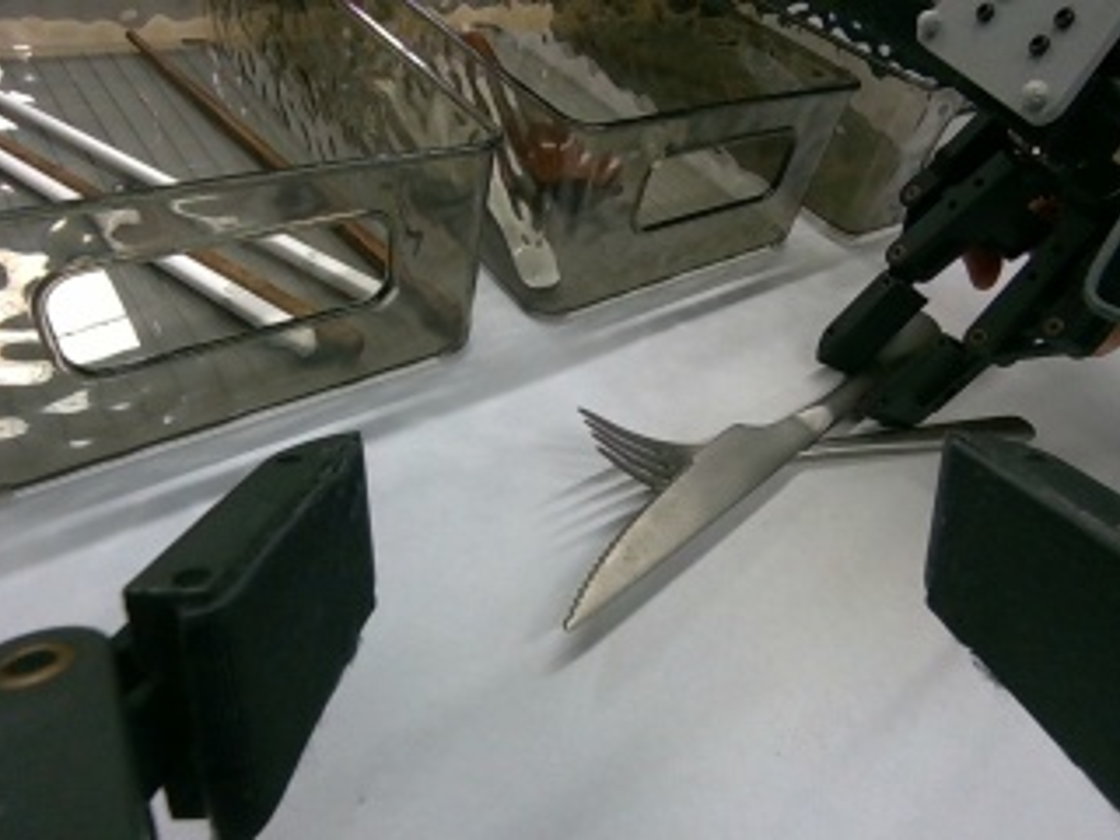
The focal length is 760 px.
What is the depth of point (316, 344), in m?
0.22
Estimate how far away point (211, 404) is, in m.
0.21
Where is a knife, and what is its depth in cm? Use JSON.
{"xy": [747, 453], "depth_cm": 24.0}
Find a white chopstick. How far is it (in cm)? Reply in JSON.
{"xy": [337, 271], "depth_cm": 26.1}
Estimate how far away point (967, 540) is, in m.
0.09
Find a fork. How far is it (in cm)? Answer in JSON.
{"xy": [645, 456], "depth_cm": 24.1}
